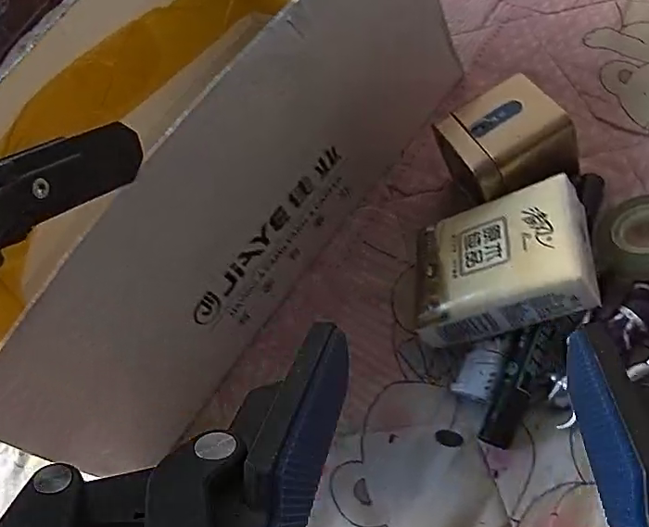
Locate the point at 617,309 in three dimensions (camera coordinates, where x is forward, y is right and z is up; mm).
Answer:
(207, 116, -21)

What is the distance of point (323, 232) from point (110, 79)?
225mm

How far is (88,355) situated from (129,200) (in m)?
0.07

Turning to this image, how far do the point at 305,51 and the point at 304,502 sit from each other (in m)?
0.19

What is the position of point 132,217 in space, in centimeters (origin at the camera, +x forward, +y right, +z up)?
(21.1, -7.5, 1.6)

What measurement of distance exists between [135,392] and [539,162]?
0.688ft

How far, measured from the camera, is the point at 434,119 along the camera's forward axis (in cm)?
31.7

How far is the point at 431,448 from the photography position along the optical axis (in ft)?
0.75

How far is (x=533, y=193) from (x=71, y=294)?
19.0cm

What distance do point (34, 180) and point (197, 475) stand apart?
0.302 ft

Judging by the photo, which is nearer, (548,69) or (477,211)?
(477,211)

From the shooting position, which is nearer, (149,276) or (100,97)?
(149,276)

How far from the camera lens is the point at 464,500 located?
0.21m

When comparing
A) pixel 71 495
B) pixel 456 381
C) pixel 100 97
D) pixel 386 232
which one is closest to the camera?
pixel 71 495

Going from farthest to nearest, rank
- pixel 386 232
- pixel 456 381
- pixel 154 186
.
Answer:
pixel 386 232, pixel 456 381, pixel 154 186

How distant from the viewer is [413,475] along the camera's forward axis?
0.23m

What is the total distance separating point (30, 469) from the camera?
32.5cm

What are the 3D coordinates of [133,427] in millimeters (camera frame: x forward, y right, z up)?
(256, -94, -79)

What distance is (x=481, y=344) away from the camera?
23.2 cm

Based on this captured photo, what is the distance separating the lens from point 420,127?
0.32 meters

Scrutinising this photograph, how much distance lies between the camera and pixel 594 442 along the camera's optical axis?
92mm

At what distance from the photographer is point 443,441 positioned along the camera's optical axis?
228 mm
